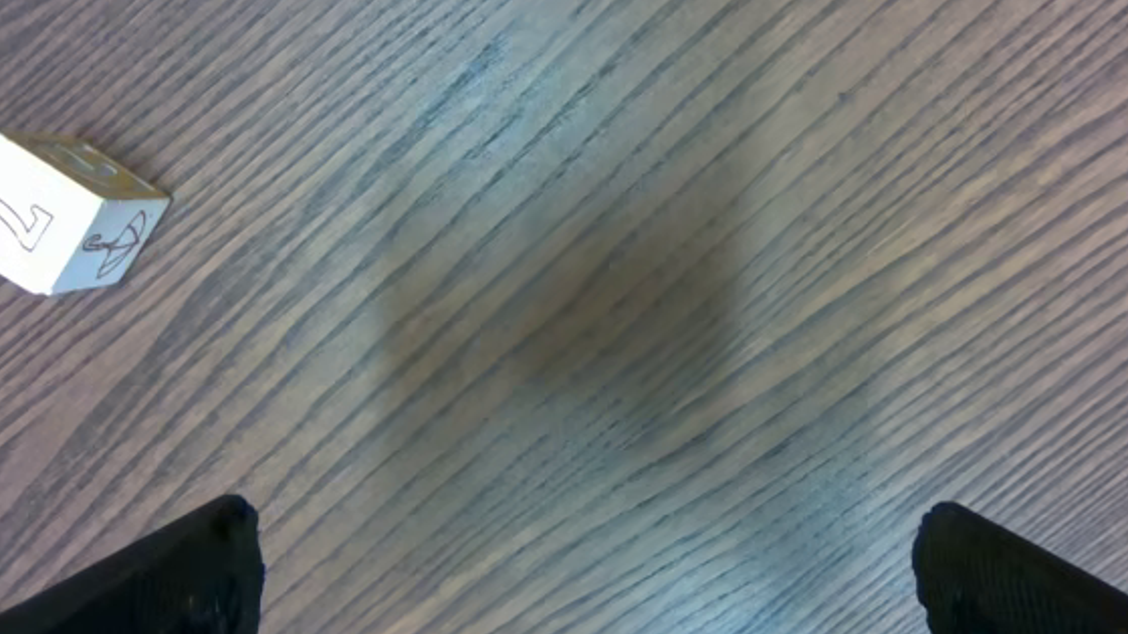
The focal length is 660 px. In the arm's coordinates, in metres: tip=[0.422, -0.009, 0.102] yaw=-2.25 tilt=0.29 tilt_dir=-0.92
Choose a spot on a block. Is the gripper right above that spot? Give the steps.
Block: pixel (65, 213)
Spot straight below the gripper: (579, 357)
Error right in the picture: about -0.128 m
Error up in the picture: about 0.044 m
Picture right, in the arm's axes = (cos(yaw), sin(yaw)) = (cos(-2.25), sin(-2.25)) = (-0.628, -0.778)
Picture up, in the arm's axes = (-sin(yaw), cos(yaw)) = (0.778, -0.628)
Move = error right * picture right + error up * picture up = -0.128 * (-0.628, -0.778) + 0.044 * (0.778, -0.628) = (0.115, 0.072) m
New position = tip + move = (0.422, -0.009) + (0.115, 0.072) = (0.537, 0.063) m
Distance to move = sqrt(0.115^2 + 0.072^2) = 0.136 m
Lined up (within 0.02 m)? 0.136 >= 0.02, so no
